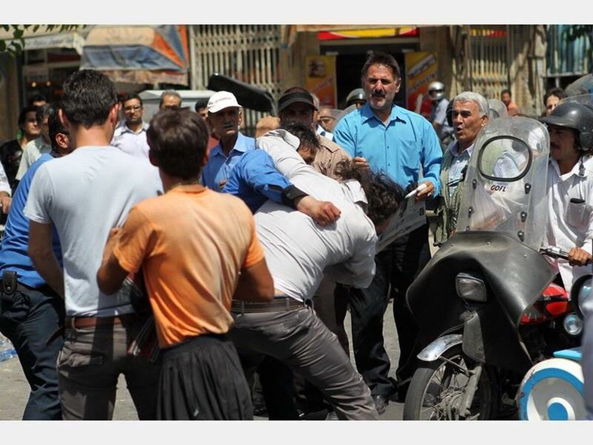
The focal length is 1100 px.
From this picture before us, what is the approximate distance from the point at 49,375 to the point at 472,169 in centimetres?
232

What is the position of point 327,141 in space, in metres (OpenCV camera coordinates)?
(0.18, -0.48, 6.47)

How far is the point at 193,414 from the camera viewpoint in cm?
378

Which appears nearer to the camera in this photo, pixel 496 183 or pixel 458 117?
pixel 496 183

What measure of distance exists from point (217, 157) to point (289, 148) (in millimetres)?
1540

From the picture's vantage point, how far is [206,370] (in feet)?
12.4

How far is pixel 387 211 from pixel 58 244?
1551mm

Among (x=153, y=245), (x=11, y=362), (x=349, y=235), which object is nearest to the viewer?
(x=153, y=245)

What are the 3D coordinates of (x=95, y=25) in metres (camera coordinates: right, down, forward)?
(-2.87, -2.81, 15.70)

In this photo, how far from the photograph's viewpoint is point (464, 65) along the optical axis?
17.8 m

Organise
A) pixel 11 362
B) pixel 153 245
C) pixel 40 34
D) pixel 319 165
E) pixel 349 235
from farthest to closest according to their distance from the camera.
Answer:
pixel 40 34
pixel 11 362
pixel 319 165
pixel 349 235
pixel 153 245

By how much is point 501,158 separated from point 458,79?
12.6 m

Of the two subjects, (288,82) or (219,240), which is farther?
(288,82)

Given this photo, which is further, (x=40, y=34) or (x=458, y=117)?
(x=40, y=34)

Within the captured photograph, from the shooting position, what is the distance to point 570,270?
5516 millimetres

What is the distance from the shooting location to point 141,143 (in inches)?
323

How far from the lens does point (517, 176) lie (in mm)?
5391

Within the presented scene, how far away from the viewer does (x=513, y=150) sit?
5.43 metres

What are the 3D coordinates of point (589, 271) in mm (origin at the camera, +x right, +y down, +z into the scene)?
(1438, 239, 5402)

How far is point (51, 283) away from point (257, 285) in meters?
0.84

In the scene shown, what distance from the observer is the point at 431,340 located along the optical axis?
5570 millimetres

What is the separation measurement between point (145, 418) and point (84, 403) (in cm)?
25

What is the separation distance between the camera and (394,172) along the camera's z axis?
6.84 meters
